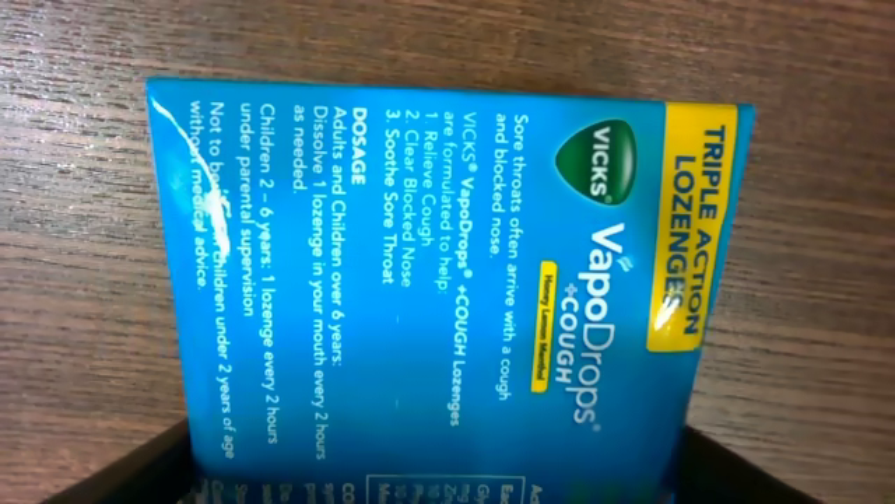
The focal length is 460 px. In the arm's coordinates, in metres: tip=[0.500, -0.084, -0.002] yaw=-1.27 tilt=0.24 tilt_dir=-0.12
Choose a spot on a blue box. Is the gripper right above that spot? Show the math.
Blue box: at (448, 266)
Where the gripper would land: (442, 417)
Gap right in the image ≈ -0.001 m
Gap up in the image ≈ 0.039 m
Image right, in the arm's axes = (cos(yaw), sin(yaw)) = (cos(-1.27), sin(-1.27)) = (0.296, -0.955)
Image up, in the arm's axes = (-sin(yaw), cos(yaw)) = (0.955, 0.296)
Move = gap right × image right + gap up × image up = -0.001 × (0.296, -0.955) + 0.039 × (0.955, 0.296) = (0.037, 0.012) m
Target = tip + move = (0.500, -0.084) + (0.037, 0.012) = (0.537, -0.072) m
Distance to move = √(0.037² + 0.012²) = 0.039 m
Lined up (within 0.02 m)? 0.039 ≥ 0.02, so no
